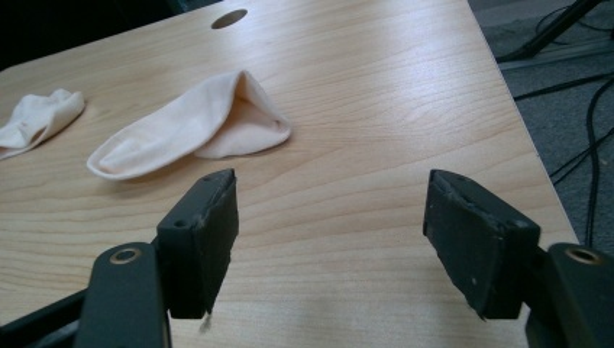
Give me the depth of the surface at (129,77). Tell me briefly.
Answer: About 36.0 centimeters from the camera.
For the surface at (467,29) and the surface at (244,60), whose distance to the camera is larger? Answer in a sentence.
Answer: That's the surface at (244,60).
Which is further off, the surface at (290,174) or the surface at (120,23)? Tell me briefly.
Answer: The surface at (120,23), by depth.
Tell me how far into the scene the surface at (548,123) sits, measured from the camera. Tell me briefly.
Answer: Close to 96.6 centimeters.
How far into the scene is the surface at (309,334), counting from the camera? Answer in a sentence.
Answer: I'd say 11.4 centimeters.
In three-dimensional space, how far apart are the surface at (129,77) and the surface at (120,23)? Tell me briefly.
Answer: Around 109.3 centimeters, point to point.
